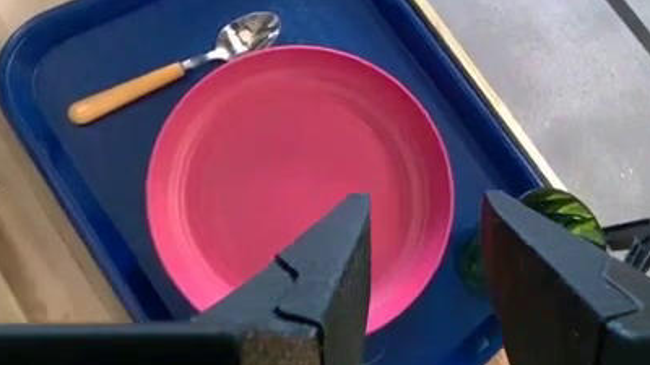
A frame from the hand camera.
How far does the hand need to go straight ahead to be even with the spoon @ (247, 34) (centimetres)? Roughly is fine.
Answer:
38
how far forward along the gripper's pointing direction is the orange handle @ (117, 96) relative to the finger tips
I need it in centimetres. Roughly is fine.
Answer:
33
Lateral shift needed to align the end effector with the orange handle @ (117, 96) (centimetres)? Roughly is fine. Positive means right.
Answer:
-23
The pink plate @ (298, 130) closer than 20 cm to the fingertips? Answer yes or no.
Answer:
No.
Which way must you shift to be aligned with the spoon @ (247, 34): left or right?
Answer:
left
